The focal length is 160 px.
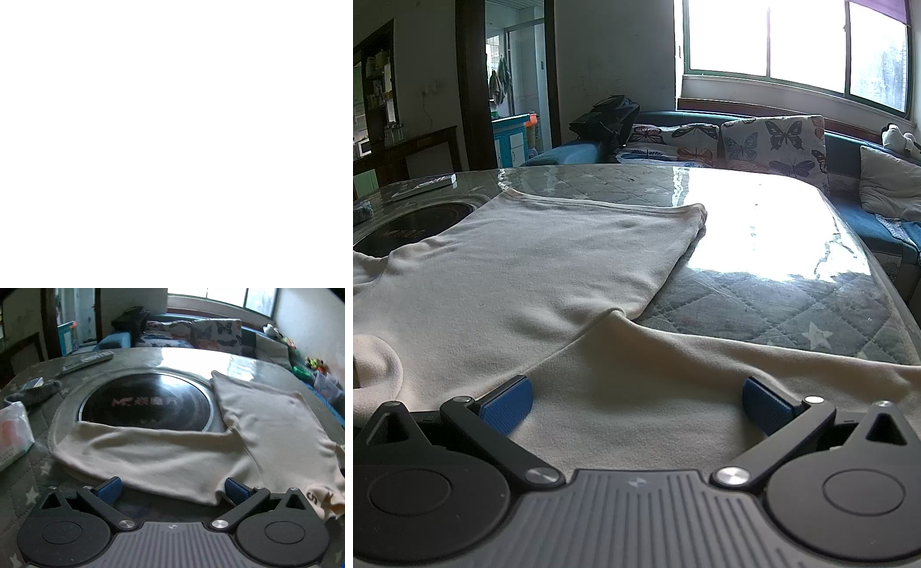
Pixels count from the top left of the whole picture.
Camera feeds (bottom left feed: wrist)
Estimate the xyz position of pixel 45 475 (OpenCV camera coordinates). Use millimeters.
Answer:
(-162, 45, 151)

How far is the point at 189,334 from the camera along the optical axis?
4.869 ft

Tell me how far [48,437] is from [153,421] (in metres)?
0.172

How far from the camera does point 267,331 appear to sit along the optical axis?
1.596m

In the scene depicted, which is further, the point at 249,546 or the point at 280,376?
the point at 280,376

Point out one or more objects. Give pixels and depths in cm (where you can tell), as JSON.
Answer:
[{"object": "round black inset plate", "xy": [146, 404], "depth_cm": 26.4}, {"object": "collar", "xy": [323, 499]}, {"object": "cream sweater", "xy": [269, 434], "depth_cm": 22.1}]

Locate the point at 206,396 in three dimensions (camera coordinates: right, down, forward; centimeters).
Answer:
(6.3, -8.4, 29.5)

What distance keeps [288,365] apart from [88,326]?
400.7 cm

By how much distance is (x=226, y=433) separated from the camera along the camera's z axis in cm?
19.8

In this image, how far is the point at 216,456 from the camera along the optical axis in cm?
19.0

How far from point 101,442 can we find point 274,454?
235mm

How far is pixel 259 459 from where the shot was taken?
18.1 cm

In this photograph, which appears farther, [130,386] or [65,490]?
[130,386]

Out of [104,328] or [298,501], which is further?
[104,328]

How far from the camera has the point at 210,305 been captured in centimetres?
178.5

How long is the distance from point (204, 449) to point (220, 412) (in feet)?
0.331

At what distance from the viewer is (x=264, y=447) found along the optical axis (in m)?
0.198

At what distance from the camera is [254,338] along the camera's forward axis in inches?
62.48
